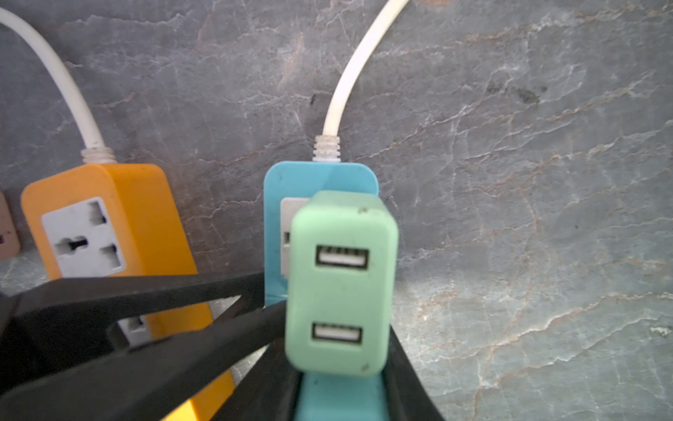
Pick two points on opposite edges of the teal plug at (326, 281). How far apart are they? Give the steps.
Actual size ≈ 2.4 cm
Edges: (289, 278), (392, 287)
Size in the image = √((392 - 289)² + (287 - 278)²) = 103 px
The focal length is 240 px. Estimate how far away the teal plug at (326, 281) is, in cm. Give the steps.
Depth = focal length × actual size / size in the image = 240 × 2.4 / 103 = 5.6 cm
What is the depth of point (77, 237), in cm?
11.1
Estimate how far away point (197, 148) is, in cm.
13.3
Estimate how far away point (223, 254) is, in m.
0.139
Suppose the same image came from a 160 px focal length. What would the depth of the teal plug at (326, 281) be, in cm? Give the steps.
Depth = focal length × actual size / size in the image = 160 × 2.4 / 103 = 3.7 cm
